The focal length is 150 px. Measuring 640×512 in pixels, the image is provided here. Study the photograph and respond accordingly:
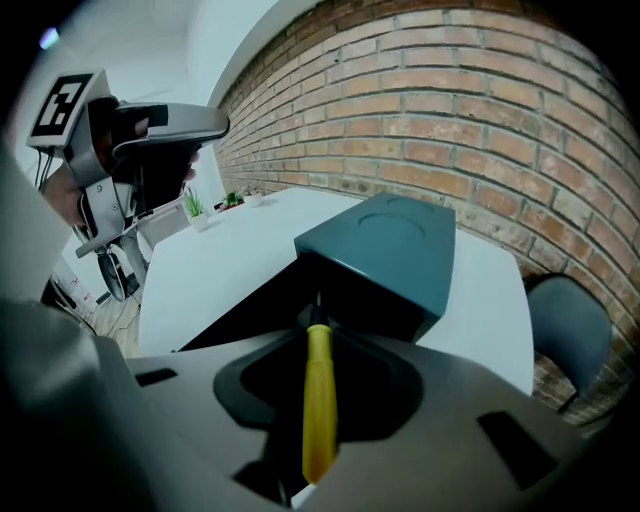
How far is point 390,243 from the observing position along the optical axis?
0.463 ft

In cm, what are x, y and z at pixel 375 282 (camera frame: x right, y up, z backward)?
(4.0, -2.0, -10.6)

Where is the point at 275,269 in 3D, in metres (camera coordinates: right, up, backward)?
(-0.069, -0.023, -0.226)

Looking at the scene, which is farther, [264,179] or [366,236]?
[264,179]

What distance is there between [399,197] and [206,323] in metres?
0.36

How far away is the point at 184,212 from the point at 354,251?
6.864 ft

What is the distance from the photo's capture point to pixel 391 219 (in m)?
0.18

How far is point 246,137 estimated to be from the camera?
0.75 metres

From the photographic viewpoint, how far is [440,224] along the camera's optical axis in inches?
6.48

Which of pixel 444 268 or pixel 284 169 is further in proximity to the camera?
pixel 284 169

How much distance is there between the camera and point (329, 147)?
0.43 meters

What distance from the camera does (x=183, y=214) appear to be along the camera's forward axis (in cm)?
137.5

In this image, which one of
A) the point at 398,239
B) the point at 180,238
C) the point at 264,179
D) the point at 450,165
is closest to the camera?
the point at 398,239

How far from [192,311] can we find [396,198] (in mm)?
370

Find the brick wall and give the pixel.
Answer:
(480,111)

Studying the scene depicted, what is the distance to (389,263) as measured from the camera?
0.390 ft

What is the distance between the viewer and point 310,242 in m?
0.15

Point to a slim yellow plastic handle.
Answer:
(320, 400)

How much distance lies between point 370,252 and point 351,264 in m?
0.03
